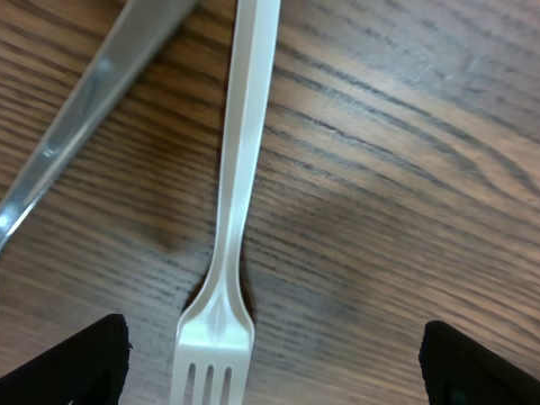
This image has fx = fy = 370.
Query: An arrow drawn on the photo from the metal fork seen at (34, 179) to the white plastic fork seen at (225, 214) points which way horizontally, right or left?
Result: Right
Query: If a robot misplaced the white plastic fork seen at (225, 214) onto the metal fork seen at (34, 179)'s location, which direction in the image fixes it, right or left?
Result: Right
